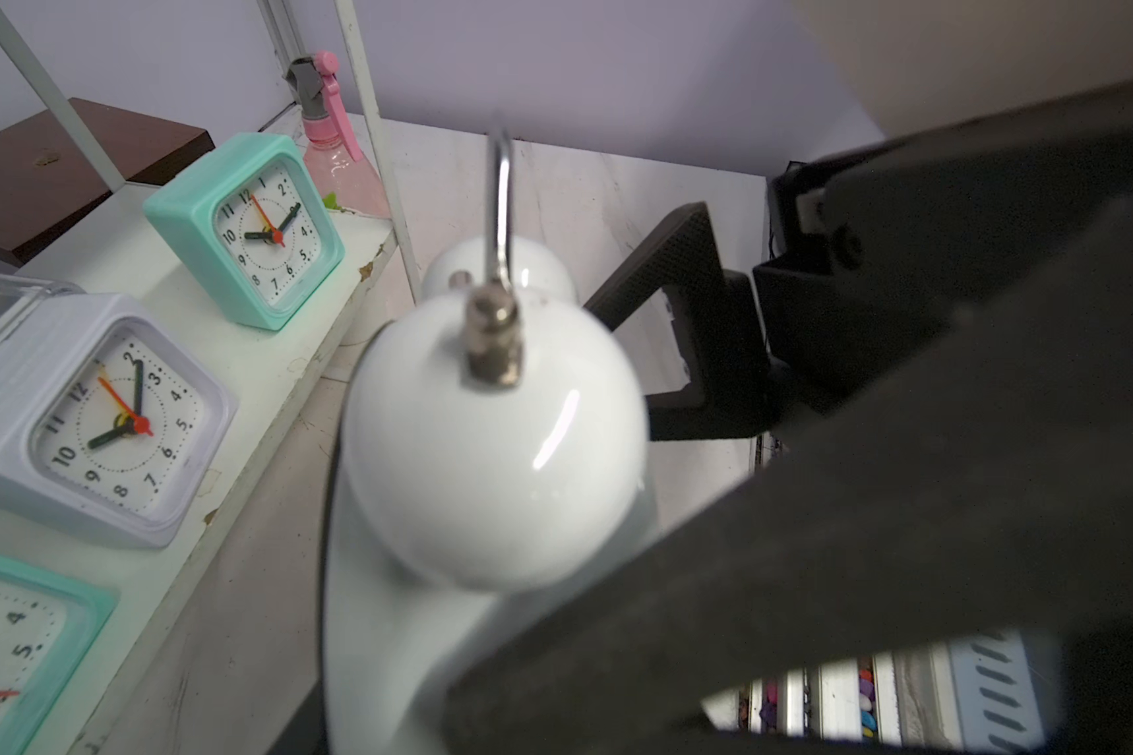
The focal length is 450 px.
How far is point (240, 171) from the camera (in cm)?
17.9
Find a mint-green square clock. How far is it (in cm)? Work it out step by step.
Pixel: (239, 215)
Edges: (196, 277), (312, 183)
Size in the image = sqrt((312 - 196)^2 + (277 - 183)^2) = 149 px
True size: about 6.5 cm
Depth = focal length * true size / size in the image = 450 * 6.5 / 149 = 19.6 cm
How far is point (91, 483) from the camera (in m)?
0.136
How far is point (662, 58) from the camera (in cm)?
53.6
